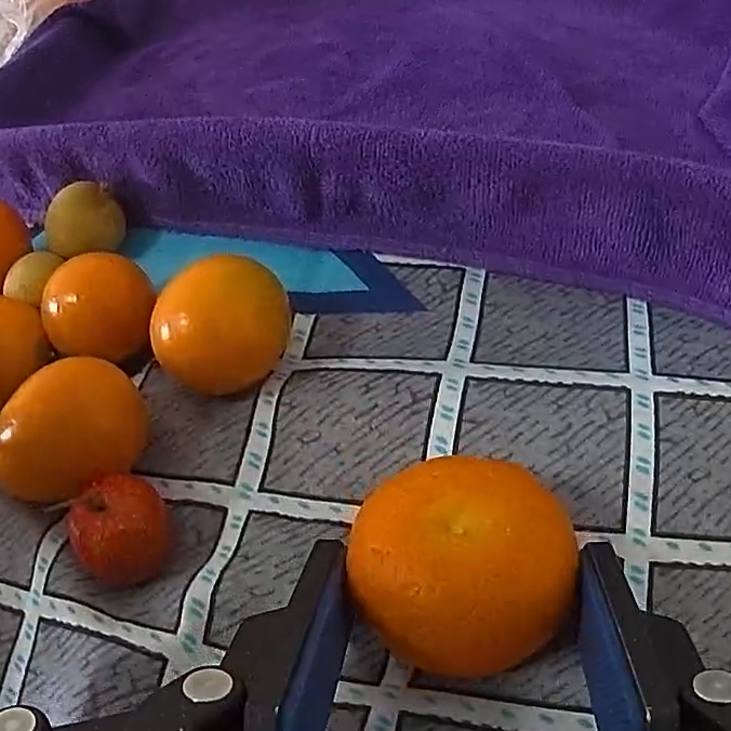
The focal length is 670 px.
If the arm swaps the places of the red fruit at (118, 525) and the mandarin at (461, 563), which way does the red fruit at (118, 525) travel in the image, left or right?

Right.

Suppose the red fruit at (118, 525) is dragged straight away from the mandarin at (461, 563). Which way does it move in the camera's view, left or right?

Left.

